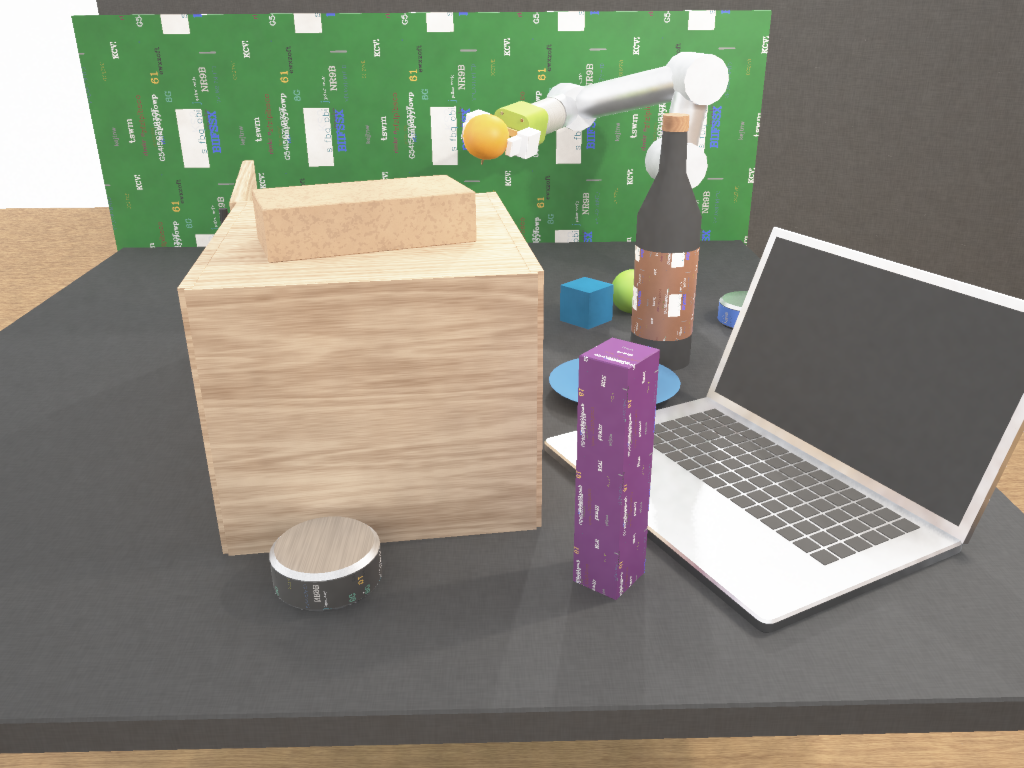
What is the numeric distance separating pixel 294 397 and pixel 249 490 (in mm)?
91

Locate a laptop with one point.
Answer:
[836, 432]

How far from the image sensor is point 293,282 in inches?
25.17

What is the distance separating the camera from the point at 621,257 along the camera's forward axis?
5.038 ft

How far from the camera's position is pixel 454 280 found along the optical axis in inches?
25.59

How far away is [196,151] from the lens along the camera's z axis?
155.0cm

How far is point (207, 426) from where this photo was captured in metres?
0.669

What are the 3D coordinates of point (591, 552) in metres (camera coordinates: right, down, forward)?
(0.061, 0.129, 0.661)

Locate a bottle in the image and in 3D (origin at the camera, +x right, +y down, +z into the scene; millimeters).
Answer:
(667,253), at (182, -152, 1006)

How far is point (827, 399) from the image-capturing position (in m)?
0.838

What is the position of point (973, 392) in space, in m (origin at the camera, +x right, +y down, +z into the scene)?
(0.386, 0.007, 0.720)

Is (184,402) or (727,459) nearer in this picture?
(727,459)

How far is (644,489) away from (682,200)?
1.501ft

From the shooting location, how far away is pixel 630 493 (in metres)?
0.634

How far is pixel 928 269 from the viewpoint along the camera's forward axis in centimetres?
356.2

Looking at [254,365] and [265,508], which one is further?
[265,508]

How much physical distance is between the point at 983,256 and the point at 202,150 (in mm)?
3097

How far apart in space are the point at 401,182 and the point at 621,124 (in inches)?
34.88

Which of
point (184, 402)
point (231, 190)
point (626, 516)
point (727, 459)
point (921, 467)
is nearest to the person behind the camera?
point (626, 516)
